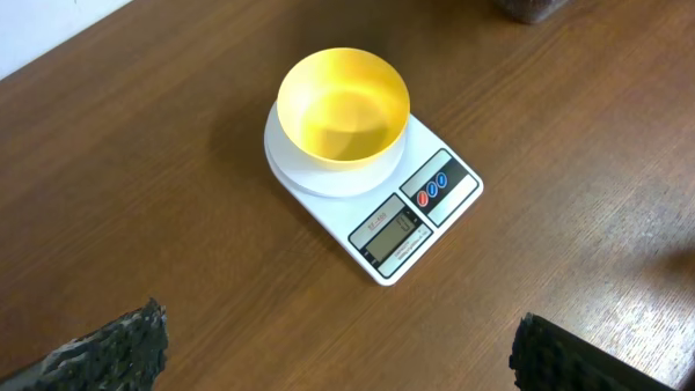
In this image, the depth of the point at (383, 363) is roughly 34.6 cm.
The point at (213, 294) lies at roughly 36.4 cm from the camera.
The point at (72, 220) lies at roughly 38.7 cm from the camera.
